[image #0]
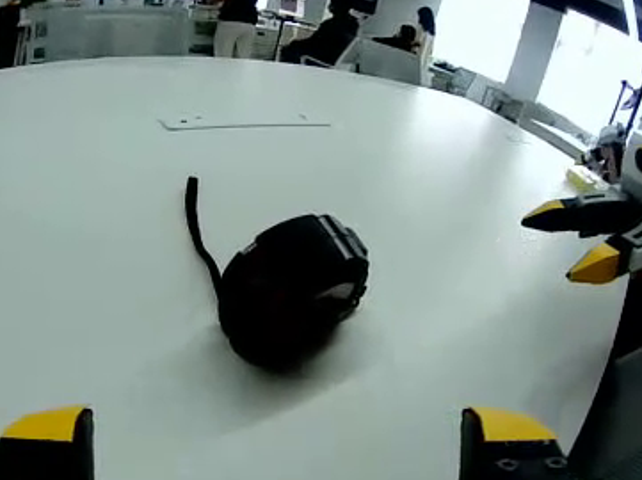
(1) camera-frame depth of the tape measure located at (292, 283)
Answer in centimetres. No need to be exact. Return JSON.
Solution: {"answer_cm": 19}
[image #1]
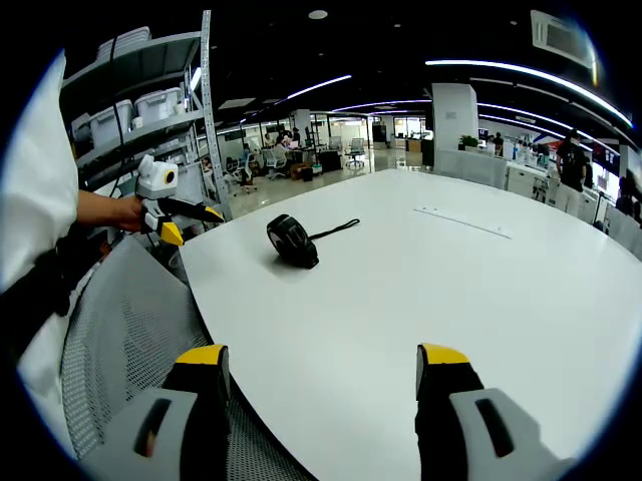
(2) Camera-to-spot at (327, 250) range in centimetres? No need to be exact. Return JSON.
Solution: {"answer_cm": 42}
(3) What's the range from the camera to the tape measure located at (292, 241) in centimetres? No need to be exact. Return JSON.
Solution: {"answer_cm": 35}
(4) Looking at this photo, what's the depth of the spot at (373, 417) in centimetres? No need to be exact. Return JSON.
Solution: {"answer_cm": 15}
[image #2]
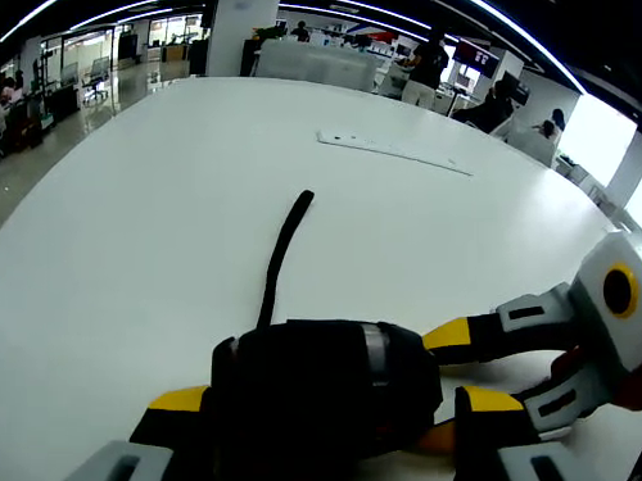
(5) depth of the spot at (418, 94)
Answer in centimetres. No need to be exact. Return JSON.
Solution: {"answer_cm": 236}
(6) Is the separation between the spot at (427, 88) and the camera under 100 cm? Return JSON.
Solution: {"answer": false}
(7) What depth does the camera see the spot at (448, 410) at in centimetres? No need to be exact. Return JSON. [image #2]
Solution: {"answer_cm": 13}
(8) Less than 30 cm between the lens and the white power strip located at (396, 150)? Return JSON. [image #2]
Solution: {"answer": false}
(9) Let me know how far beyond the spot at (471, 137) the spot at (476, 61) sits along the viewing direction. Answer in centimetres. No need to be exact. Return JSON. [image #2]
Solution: {"answer_cm": 171}
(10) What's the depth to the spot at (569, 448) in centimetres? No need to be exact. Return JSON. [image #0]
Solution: {"answer_cm": 21}
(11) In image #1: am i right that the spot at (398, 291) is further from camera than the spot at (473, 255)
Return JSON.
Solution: {"answer": false}
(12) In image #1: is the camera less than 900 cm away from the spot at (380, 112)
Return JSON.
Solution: {"answer": true}
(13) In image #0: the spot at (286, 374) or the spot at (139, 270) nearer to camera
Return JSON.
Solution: {"answer": "spot at (286, 374)"}
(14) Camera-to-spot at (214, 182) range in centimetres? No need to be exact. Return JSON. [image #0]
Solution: {"answer_cm": 39}
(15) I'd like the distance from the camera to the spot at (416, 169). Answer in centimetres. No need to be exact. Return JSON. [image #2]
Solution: {"answer_cm": 40}
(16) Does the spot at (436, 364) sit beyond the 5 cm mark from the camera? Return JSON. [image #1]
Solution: {"answer": true}
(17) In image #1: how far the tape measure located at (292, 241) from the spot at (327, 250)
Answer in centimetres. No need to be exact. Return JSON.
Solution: {"answer_cm": 9}
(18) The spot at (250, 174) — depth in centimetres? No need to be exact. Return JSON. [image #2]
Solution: {"answer_cm": 29}
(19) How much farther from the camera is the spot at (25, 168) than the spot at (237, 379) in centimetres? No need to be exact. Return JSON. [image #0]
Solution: {"answer_cm": 11}
